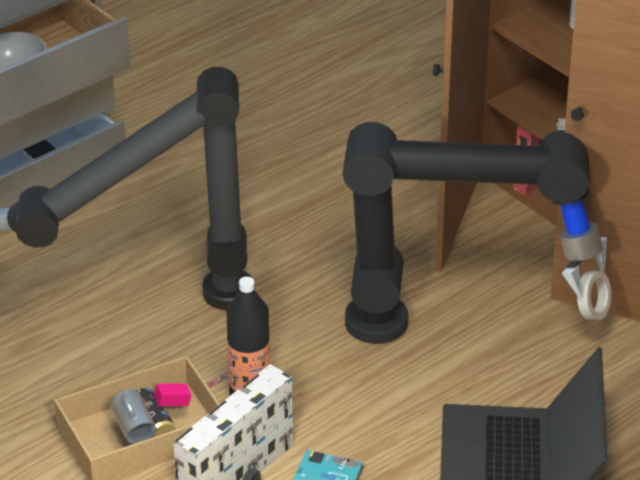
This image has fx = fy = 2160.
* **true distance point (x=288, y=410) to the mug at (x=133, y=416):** 0.31 metres
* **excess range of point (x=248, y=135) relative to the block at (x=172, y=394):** 0.85 metres
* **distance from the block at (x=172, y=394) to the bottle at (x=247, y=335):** 0.20 metres
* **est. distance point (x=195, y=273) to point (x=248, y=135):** 0.54 metres
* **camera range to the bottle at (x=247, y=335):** 4.42 metres
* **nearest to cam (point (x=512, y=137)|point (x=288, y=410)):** Point (x=288, y=410)
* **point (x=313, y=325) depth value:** 4.75 metres
